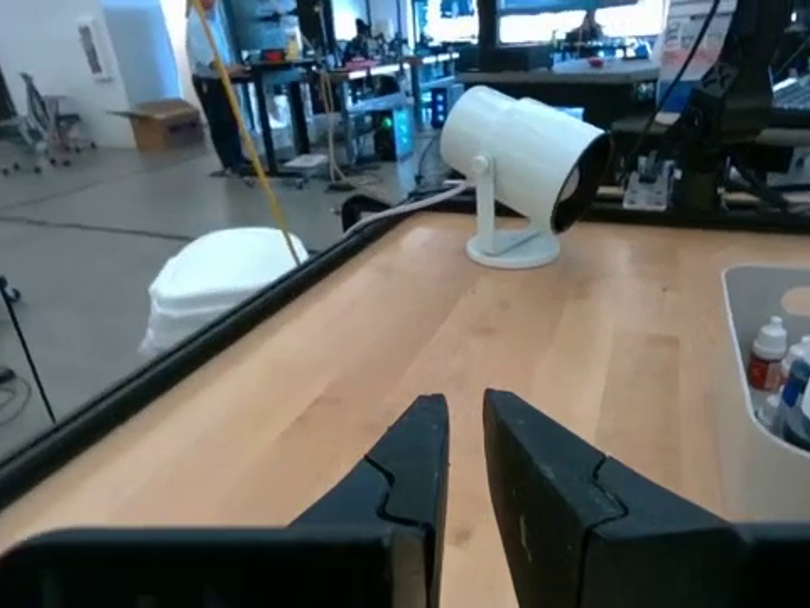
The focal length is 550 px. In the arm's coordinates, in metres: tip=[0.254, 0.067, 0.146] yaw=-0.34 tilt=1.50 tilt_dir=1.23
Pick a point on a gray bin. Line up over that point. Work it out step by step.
Gray bin: at (785, 483)
Where the gripper would land: below the image
Offset right in the image ≈ 0.131 m
Offset up in the image ≈ 0.073 m
Image right, in the arm's axes = (cos(yaw), sin(yaw)) = (cos(-0.34), sin(-0.34)) = (0.943, -0.333)
Image up, in the arm's axes = (-sin(yaw), cos(yaw)) = (0.333, 0.943)
Move = offset right * image right + offset up * image up = 0.131 * (0.943, -0.333) + 0.073 * (0.333, 0.943) = (0.148, 0.025) m
Target = tip + move = (0.254, 0.067) + (0.148, 0.025) = (0.402, 0.092) m
Length of the move = sqrt(0.148^2 + 0.025^2) = 0.150 m
Lined up to begin with (within 0.02 m)? 0.150 >= 0.02, so no
